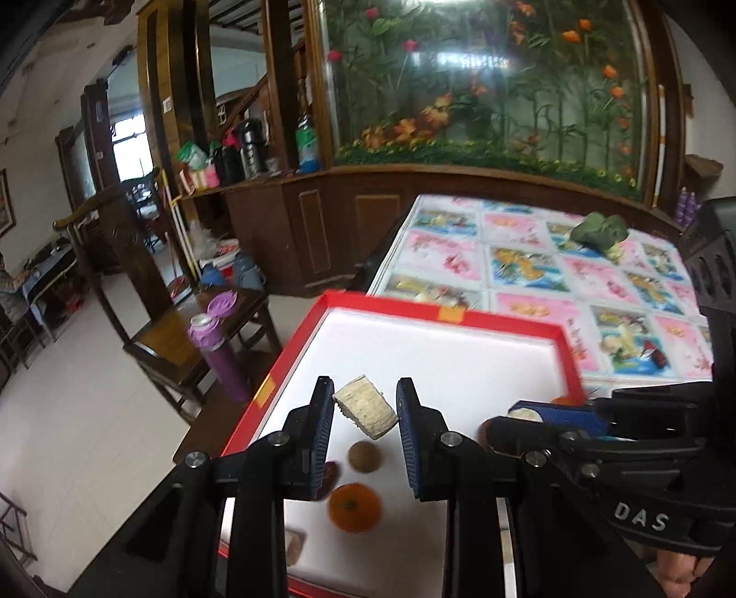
1. Given the surface at <244, 170> and the surface at <404, 145>, return the one closer to the camera.
The surface at <404, 145>.
2. Work out how far the surface at <427, 392> is from the camera's viewpoint. Use feet.
Roughly 0.7 ft.
3. What is the depth value of the surface at <208, 467>? Use feet.
Roughly 0.2 ft.
4. What's the depth of the surface at <363, 203> in this frame? Use feet.
Roughly 4.6 ft.
5. Which lies at a shorter distance from the camera: the surface at <146, 222> or the surface at <277, 123>?
The surface at <277, 123>.
